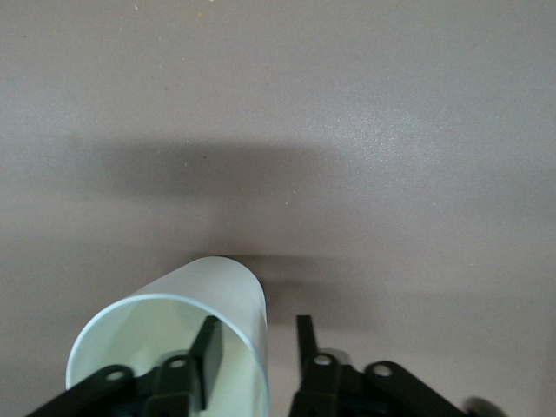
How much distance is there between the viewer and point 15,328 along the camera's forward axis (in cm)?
21.1

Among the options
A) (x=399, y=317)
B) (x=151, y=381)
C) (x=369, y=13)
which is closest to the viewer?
(x=151, y=381)

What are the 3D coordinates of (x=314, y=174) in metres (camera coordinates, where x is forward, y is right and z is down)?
(0.186, 0.019, -0.020)

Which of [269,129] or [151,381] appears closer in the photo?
[151,381]

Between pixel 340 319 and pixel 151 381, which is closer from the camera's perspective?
pixel 151 381

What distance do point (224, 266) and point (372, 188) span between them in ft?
0.296

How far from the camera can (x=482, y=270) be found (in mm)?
188

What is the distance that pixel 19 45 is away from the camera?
184 millimetres

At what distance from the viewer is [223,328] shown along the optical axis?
0.189m

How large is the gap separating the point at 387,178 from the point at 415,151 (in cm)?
2.1

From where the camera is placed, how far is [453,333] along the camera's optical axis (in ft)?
0.638

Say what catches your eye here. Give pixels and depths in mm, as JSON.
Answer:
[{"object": "white cup", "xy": [234, 305], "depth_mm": 133}]

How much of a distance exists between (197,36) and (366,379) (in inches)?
7.01

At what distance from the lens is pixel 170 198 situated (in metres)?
0.192

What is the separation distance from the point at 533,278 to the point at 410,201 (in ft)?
0.271

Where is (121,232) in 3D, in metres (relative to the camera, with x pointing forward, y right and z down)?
(0.197, -0.094, 0.013)

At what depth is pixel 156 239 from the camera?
0.645ft

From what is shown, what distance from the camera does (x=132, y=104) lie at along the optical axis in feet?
0.609
